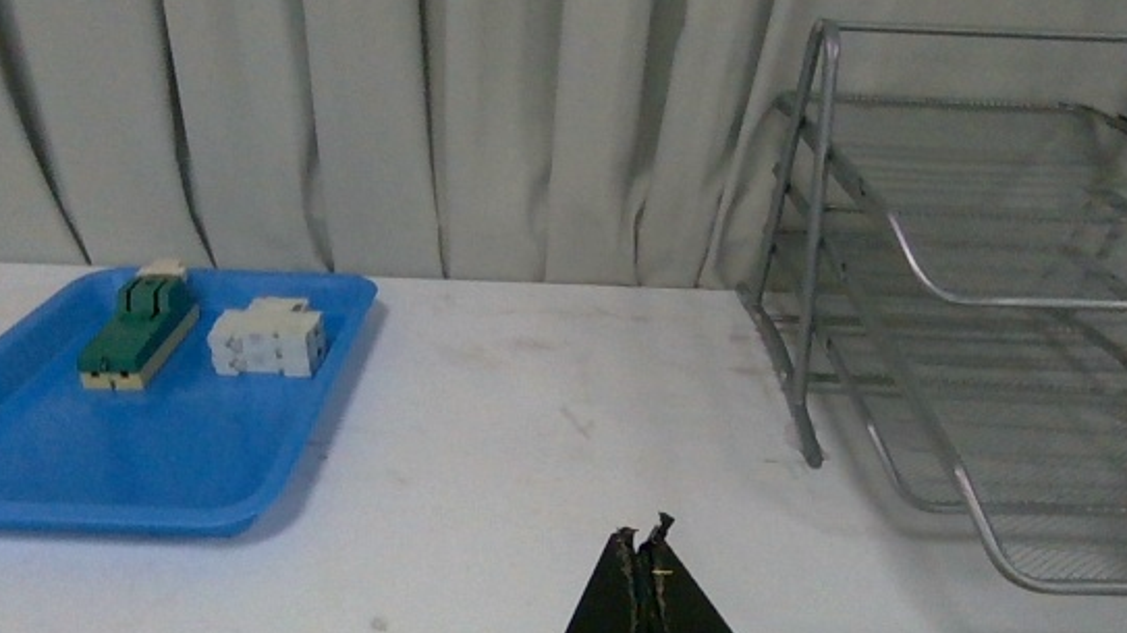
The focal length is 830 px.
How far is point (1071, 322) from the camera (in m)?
0.737
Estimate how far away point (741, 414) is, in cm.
61.0
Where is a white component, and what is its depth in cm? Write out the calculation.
Location: (264, 341)
Endpoints: (208, 337), (324, 337)
Size in pixels = 324 - 208 = 116 px
True size ~ 8.5 cm
Depth = focal length * true size / size in pixels = 830 * 8.5 / 116 = 60.8 cm
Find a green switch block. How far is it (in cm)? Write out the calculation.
Location: (138, 326)
Endpoints: (115, 316), (170, 353)
Size in pixels = sqrt((170 - 115)**2 + (353 - 316)**2) = 66 px
True size ~ 5.1 cm
Depth = focal length * true size / size in pixels = 830 * 5.1 / 66 = 64.1 cm
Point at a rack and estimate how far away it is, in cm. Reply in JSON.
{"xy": [820, 245], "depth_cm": 58.3}
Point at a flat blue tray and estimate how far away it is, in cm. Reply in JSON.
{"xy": [11, 451], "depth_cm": 54.4}
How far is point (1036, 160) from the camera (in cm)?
66.0
